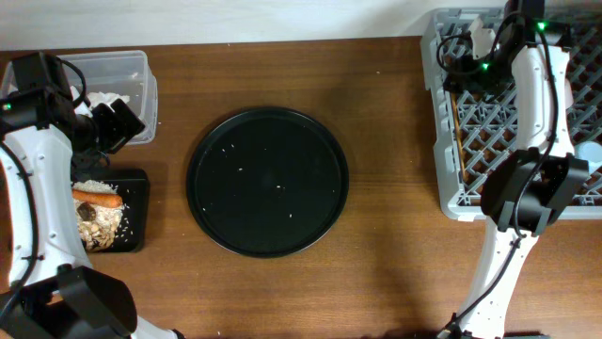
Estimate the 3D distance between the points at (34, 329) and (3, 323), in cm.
2.8
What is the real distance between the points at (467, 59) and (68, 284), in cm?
73.7
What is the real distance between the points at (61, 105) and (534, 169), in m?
0.594
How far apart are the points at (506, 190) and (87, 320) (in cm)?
52.8
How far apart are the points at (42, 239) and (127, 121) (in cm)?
30.4
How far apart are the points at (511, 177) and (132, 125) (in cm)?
56.9
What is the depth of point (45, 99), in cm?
49.7
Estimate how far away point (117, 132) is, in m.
0.673
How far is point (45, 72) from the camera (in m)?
0.566
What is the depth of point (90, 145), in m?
0.630
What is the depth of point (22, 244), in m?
0.430
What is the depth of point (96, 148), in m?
0.648
